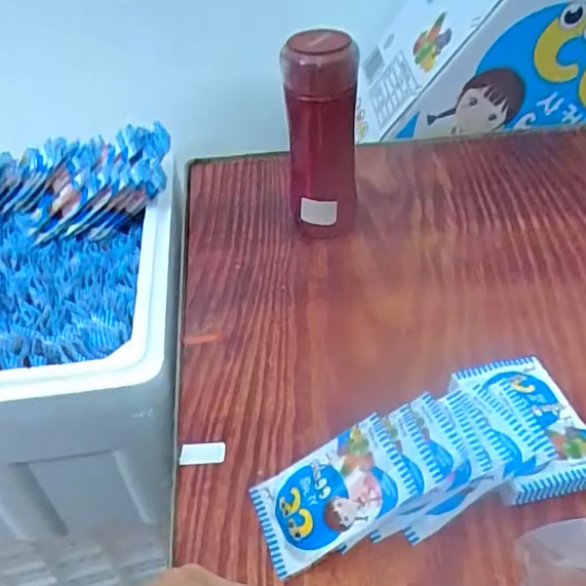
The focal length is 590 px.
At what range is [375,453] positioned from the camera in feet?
1.198

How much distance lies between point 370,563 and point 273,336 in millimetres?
210

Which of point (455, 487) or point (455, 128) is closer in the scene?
point (455, 487)

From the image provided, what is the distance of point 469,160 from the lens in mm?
709

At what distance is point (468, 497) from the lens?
0.368 m

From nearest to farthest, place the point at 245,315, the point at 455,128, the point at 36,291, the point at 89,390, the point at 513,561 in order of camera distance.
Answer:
1. the point at 513,561
2. the point at 89,390
3. the point at 245,315
4. the point at 36,291
5. the point at 455,128

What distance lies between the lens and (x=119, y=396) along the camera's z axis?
0.467 m

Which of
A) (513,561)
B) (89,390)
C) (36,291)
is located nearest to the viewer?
(513,561)

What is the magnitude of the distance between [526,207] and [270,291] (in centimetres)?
29.2

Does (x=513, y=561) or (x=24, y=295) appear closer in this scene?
(x=513, y=561)

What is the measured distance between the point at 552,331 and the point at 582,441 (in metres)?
0.137

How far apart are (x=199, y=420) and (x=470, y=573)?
220 millimetres

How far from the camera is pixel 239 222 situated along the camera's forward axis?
2.155 ft

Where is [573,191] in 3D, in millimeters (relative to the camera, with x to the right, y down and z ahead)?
(311, -112, 656)

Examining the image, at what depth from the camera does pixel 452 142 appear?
742 millimetres

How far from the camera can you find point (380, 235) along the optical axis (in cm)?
62.8

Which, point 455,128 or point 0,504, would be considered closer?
point 0,504

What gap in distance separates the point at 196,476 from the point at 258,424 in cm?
5.9

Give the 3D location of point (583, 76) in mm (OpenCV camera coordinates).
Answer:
(360, -267, 741)

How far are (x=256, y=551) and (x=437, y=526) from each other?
11.9 cm

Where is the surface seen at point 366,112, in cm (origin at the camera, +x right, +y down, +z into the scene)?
(10.7, -25.9, 86.6)

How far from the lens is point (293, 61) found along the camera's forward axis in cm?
51.0

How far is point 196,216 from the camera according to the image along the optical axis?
0.671 meters
